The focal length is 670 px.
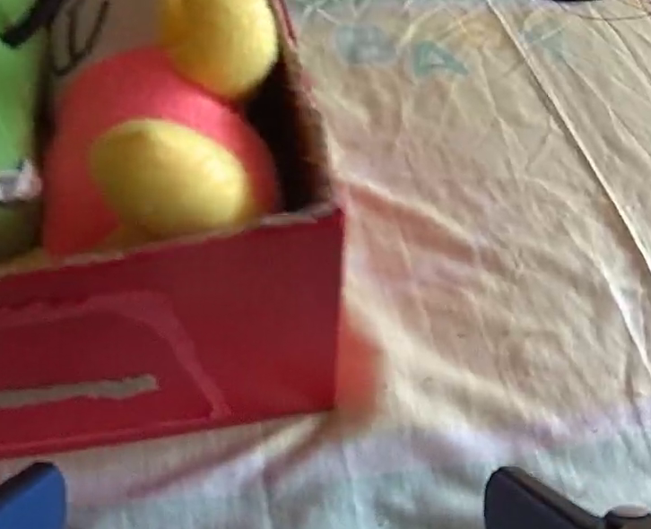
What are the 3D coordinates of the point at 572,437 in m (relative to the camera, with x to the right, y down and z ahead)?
(0.110, 0.075, 0.275)

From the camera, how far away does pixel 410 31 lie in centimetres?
43.8

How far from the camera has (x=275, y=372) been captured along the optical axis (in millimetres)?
244

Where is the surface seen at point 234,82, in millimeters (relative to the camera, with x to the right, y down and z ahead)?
(-29, -60, 213)

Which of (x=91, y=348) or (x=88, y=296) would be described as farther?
(x=91, y=348)

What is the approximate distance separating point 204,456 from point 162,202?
134 millimetres

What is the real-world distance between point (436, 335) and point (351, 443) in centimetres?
6.7

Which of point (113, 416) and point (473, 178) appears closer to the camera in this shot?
point (113, 416)

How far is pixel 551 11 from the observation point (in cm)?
46.1

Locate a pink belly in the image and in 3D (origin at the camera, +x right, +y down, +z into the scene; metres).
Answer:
[169, 90], at (-0.050, -0.058, 0.210)

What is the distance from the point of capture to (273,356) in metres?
0.233

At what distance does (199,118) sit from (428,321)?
15.3cm

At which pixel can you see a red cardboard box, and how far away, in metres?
(11,375), 0.205 metres

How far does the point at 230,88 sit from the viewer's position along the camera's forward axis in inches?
8.42

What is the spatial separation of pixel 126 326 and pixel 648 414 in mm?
233

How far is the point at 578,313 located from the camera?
312mm

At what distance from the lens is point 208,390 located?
24.3 centimetres

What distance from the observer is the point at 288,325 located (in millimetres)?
220

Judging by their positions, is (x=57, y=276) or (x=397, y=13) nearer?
(x=57, y=276)
